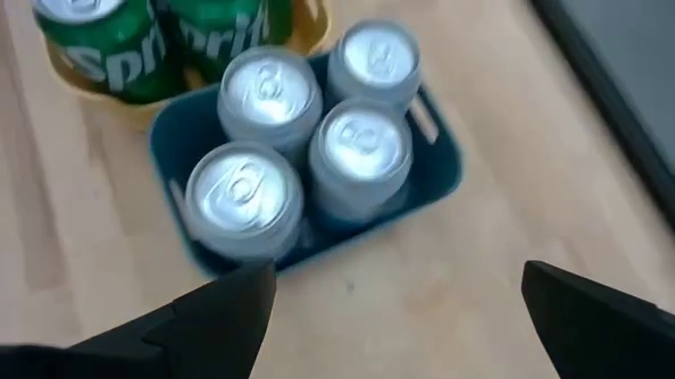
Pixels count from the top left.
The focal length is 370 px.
what's the in-plane offset to the blue tray at 185,134 from the tool tip's line
Tell me briefly.
=> 13.9cm left and 1.2cm up, roughly.
How far left or right, up or down, and forward or back must the fingertips move to reach the silver can at 268,100? Tell me briefly.
=> 6.6cm left, 3.9cm up and 12.9cm forward.
Moving forward 7.3cm along where it's aimed, does the hand stay short of the blue tray at 185,134? (yes/no)
=> Yes
